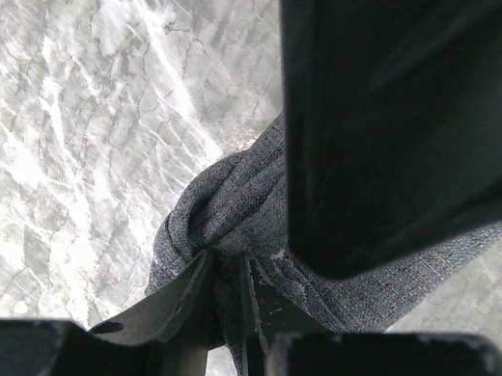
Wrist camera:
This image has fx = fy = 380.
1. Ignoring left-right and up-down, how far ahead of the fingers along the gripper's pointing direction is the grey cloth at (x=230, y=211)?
I'd say 0.3 inches.
